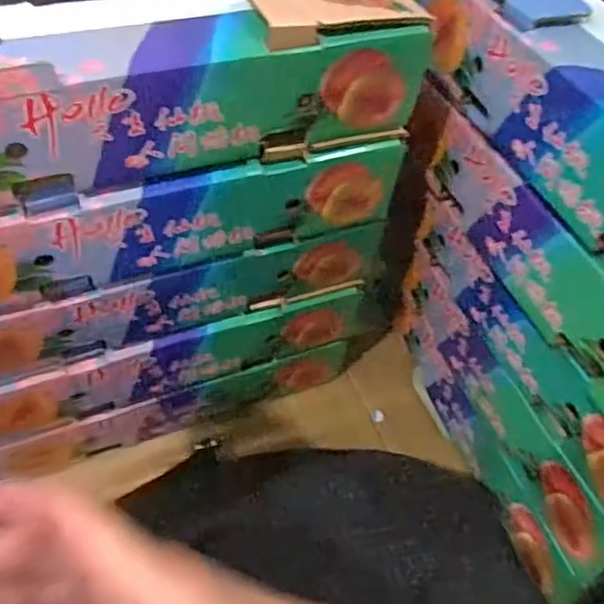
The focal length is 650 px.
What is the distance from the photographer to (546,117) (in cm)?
46.0

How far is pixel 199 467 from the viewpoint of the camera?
701mm

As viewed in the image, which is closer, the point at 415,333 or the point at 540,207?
the point at 540,207

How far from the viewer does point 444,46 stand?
1.792ft

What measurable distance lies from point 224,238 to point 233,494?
30.4cm

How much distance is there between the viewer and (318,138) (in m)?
0.481

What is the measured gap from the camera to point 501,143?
0.519m

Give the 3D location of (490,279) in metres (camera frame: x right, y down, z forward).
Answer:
(0.170, -0.023, 0.606)

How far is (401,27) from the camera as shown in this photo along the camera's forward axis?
0.439m

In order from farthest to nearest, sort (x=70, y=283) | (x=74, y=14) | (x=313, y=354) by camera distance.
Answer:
(x=313, y=354) > (x=70, y=283) > (x=74, y=14)

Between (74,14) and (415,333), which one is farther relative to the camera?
(415,333)

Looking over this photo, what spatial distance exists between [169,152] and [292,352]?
34.5 cm

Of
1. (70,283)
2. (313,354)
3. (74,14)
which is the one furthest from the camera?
(313,354)

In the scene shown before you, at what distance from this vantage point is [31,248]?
0.435 meters

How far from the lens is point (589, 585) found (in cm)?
61.3

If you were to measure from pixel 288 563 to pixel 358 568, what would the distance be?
0.070 m

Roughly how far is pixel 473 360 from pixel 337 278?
0.547 ft

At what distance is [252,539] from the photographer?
2.265 ft

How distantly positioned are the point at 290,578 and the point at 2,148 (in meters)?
0.505

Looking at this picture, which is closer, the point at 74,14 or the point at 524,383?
the point at 74,14

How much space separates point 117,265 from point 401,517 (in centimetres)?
37.0

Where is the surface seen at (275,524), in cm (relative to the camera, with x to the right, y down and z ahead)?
(-2.9, 22.2, 69.1)

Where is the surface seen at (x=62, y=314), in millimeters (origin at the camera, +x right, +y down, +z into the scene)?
(-192, 10, 509)
